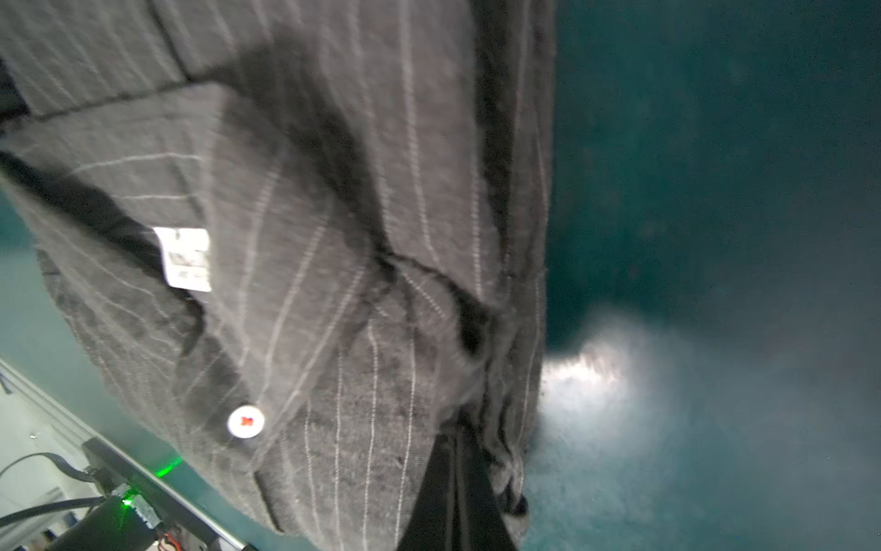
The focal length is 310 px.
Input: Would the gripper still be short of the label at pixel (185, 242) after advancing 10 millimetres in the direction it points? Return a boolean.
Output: True
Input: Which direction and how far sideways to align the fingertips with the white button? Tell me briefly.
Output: Maybe 80 millimetres left.
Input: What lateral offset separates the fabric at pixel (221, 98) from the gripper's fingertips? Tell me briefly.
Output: 48 millimetres left, approximately.
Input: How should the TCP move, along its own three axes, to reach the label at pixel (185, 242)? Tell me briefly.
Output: Shift 86 millimetres left, 48 millimetres up and 36 millimetres forward.
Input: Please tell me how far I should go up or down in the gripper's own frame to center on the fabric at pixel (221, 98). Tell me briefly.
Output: You'd move 88 millimetres up.
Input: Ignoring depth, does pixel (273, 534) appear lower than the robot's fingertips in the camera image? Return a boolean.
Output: True.
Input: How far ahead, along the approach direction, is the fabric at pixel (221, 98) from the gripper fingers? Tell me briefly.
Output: 15 millimetres forward.
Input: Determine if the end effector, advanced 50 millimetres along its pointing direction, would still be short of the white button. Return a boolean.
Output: False
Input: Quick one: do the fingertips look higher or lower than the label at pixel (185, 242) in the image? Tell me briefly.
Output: The fingertips are lower in the image.
